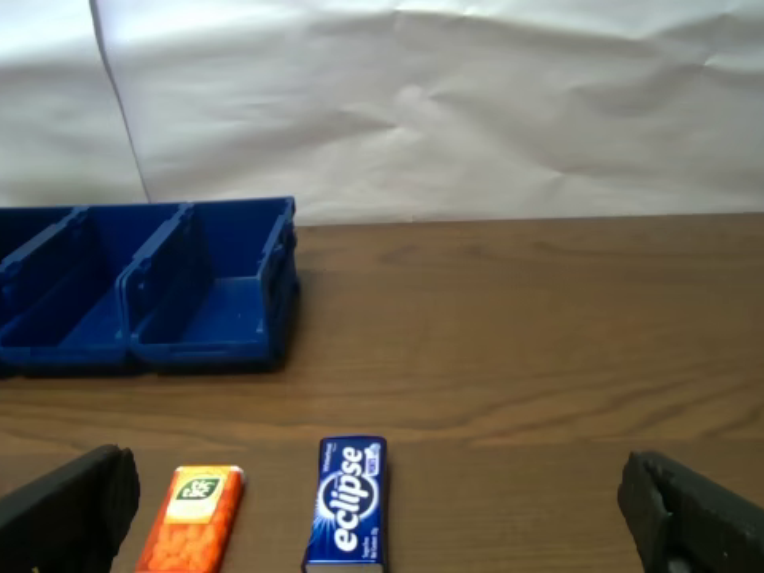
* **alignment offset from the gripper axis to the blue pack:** left: 18 millimetres, down: 129 millimetres
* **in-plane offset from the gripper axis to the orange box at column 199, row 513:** left: 92 millimetres, down: 141 millimetres
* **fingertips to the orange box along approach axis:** 97 millimetres
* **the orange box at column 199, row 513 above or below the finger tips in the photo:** below
